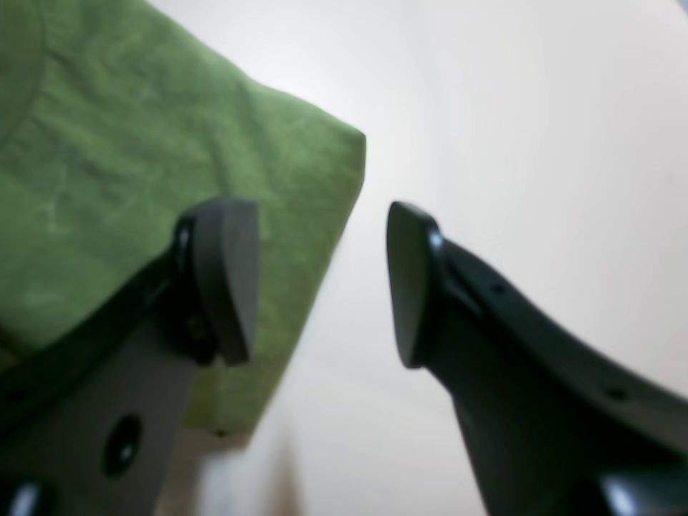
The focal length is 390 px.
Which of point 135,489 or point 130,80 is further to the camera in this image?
point 130,80

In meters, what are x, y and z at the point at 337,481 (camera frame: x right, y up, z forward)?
(-0.003, -0.114, 0.199)

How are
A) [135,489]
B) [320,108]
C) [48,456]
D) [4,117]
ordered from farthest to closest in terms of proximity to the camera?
[320,108], [4,117], [135,489], [48,456]

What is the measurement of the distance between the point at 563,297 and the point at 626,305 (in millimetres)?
55

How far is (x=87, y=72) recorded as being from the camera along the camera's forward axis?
0.612ft

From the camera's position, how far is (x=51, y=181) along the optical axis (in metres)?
0.17

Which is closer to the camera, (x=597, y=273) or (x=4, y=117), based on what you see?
(x=4, y=117)

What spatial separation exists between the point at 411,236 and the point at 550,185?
236 millimetres

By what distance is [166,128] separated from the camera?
0.647 feet

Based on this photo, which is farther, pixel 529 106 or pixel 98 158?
pixel 529 106

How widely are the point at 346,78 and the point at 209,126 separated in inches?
3.78

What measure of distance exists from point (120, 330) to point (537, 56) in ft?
1.14

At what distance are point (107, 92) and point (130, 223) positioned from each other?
0.226 ft

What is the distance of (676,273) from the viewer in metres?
0.31

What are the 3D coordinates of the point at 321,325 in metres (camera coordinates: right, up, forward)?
(-0.013, -0.036, 0.212)

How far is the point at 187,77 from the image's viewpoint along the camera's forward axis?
0.20 meters

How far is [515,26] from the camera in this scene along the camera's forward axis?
308mm

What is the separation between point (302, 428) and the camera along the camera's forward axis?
0.652ft

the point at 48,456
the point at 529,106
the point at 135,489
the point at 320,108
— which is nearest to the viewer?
the point at 48,456

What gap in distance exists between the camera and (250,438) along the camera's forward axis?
7.48 inches

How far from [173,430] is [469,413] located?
62 millimetres

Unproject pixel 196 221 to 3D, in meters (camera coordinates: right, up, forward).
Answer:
(-0.032, 0.008, 0.082)

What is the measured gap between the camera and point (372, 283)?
22.6cm
